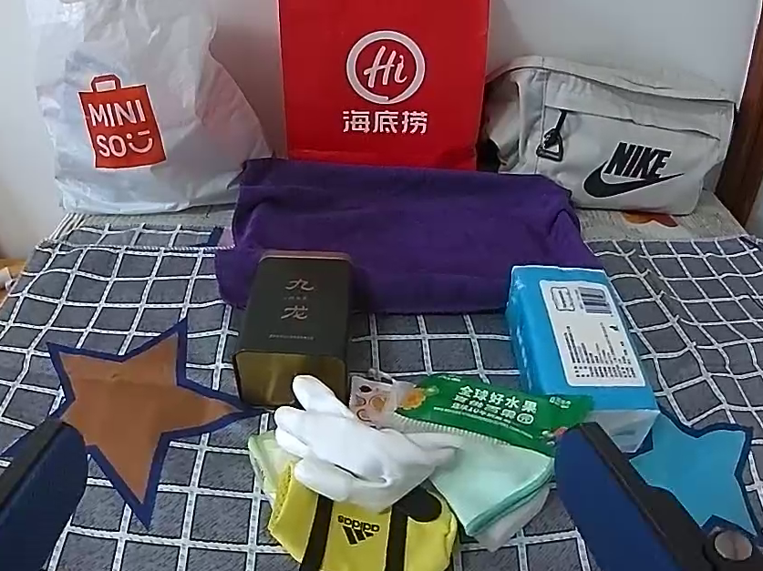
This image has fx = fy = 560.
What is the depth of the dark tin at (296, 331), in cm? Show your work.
True size ≈ 8.1 cm
Edge pixels: (236, 329), (349, 333)
Size in the image = sqrt((349 - 236)^2 + (333 - 329)^2) = 113 px
Depth = focal length * true size / size in the image = 560 * 8.1 / 113 = 40.1 cm
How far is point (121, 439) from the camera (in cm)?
38.5
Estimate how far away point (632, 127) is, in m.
0.592
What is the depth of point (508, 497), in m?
0.303
